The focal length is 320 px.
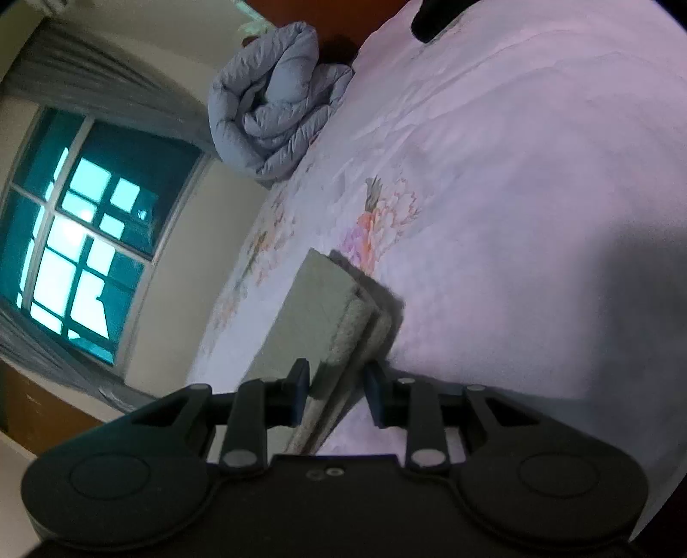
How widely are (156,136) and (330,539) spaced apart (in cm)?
214.8

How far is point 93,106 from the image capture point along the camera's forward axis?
1.24 m

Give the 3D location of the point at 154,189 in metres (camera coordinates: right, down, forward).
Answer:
(-1.129, -0.633, 1.665)

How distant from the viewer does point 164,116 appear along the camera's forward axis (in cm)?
141.7

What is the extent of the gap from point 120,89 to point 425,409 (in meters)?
2.17

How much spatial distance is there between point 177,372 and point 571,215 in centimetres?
215.7

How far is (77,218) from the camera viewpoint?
60.12 inches

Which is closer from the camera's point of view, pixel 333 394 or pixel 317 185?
pixel 333 394

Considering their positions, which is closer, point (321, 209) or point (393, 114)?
point (393, 114)

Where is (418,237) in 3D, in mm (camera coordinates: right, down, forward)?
(44, -30, 169)

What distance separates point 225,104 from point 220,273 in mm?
1226

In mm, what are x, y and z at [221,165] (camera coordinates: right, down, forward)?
(-695, -757, 1708)

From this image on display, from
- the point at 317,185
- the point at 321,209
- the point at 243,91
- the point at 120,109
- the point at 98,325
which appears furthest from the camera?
the point at 98,325

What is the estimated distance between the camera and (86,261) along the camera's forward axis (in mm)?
1619

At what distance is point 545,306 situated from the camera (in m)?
0.09

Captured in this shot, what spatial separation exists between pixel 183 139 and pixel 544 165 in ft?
6.31

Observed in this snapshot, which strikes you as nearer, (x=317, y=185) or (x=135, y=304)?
(x=317, y=185)

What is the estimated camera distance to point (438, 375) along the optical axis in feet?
0.40

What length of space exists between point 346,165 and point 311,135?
53.2cm

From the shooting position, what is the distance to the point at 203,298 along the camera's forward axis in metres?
1.80

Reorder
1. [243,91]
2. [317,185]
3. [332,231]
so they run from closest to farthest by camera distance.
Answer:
[332,231] < [317,185] < [243,91]

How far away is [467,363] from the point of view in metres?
0.11

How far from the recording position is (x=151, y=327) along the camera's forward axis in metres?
1.76
